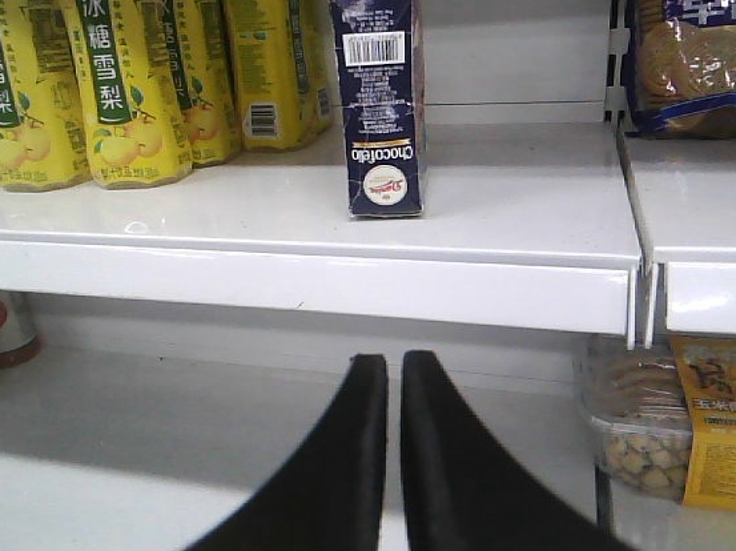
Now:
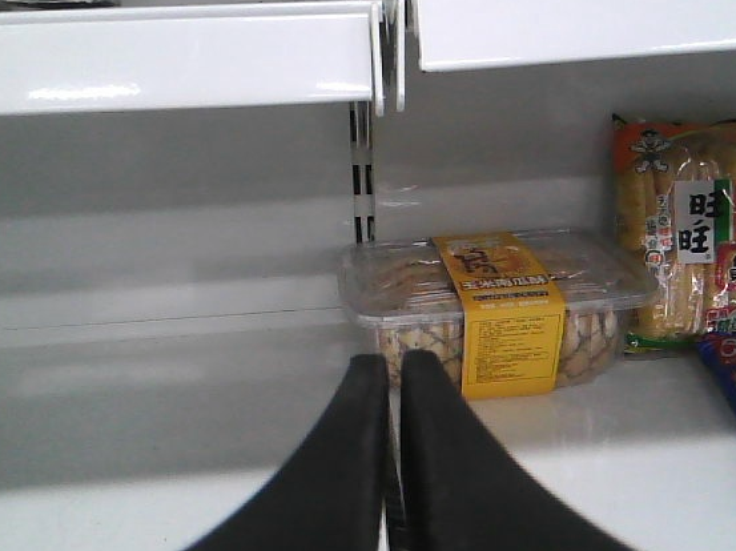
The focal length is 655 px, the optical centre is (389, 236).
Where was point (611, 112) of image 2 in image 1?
out of view
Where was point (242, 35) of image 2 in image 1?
[533, 282]
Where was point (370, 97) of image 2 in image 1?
[624, 339]
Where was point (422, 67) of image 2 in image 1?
[667, 325]
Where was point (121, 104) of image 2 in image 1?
[447, 318]
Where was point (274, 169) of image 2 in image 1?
hidden
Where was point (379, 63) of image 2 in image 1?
[633, 311]
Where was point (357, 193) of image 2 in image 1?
hidden
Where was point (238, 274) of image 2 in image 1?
[484, 343]
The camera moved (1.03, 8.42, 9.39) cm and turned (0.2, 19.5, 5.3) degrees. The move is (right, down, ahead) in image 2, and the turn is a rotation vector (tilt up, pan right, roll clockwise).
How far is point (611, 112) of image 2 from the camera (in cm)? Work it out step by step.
Same point in image 1: out of view, so can't triangulate
Depth ~ 59.3 cm
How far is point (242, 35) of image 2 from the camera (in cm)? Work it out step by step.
Same point in image 1: (533, 282)
Lens distortion: small
With the camera's turn undone = (533, 282) rotated by (-0.2, -19.5, -5.3) degrees = (311, 281)
Disparity in y = 281 - 35 = 246 px
Pixels from centre = 281 - 236 = 45 px
Depth = (focal length * move down - pixels from centre * move ahead) / disparity = (655 * 8.42 - 45 * 9.39) / 246 = (5515.1 - 422.55) / 246 = 5092.55 / 246 = 20.7 cm
